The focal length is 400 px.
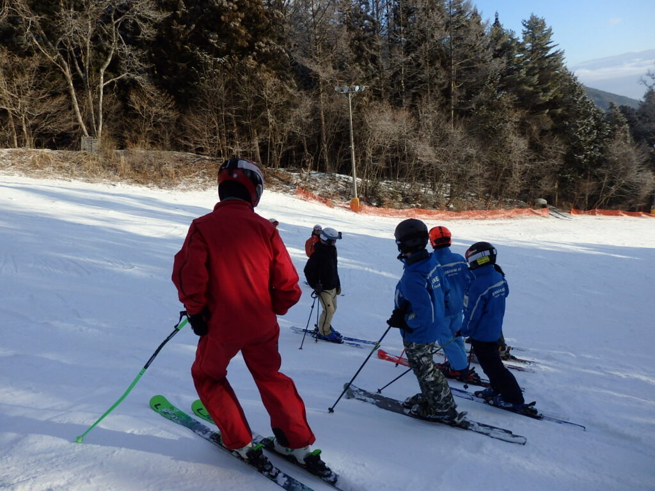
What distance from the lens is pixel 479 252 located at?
3.89m

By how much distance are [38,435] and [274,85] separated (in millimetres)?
26557

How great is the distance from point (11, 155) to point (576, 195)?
41.3 meters

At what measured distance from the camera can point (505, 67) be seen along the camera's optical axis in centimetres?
3591

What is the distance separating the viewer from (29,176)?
649 inches

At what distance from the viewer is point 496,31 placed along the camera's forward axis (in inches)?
1473

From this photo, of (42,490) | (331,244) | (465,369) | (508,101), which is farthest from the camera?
(508,101)

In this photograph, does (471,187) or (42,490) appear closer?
(42,490)

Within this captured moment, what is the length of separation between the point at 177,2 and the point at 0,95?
40.8 feet

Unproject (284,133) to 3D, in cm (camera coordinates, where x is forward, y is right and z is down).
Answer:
(2772, -300, -779)

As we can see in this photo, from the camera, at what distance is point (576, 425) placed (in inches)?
144

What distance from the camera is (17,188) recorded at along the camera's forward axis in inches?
506

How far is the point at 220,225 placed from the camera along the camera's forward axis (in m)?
2.26

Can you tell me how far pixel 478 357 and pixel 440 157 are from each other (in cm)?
2733

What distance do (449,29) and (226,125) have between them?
21.2m

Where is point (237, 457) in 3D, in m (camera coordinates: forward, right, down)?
(2.60, -0.58, 1.38)

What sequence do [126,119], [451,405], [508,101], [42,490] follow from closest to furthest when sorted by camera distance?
[42,490] → [451,405] → [126,119] → [508,101]

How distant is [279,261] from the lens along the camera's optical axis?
2410 mm

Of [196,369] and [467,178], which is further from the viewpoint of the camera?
[467,178]

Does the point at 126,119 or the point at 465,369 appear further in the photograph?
the point at 126,119

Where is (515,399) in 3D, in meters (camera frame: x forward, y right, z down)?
(3.82, 1.79, 1.48)

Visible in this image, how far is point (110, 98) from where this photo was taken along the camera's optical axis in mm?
26016

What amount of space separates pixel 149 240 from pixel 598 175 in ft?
128
